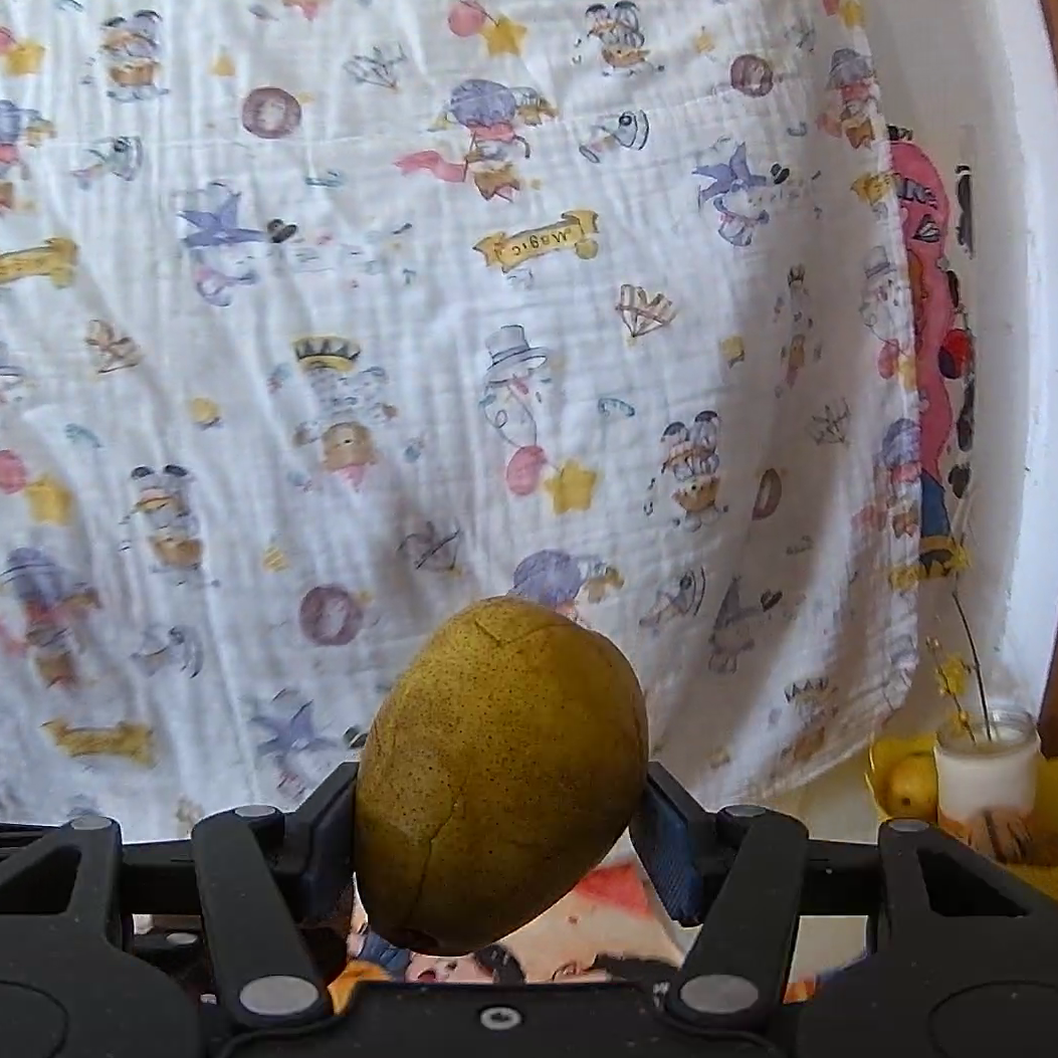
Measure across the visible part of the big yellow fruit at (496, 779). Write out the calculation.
Real size ≈ 6.0 cm
Edge pixels: (412, 949), (575, 622)
Size in pixels = sqrt((575 - 412)^2 + (949 - 622)^2) = 365 px
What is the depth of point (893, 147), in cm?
43.8
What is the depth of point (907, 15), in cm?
41.5
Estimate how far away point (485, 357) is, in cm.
39.8
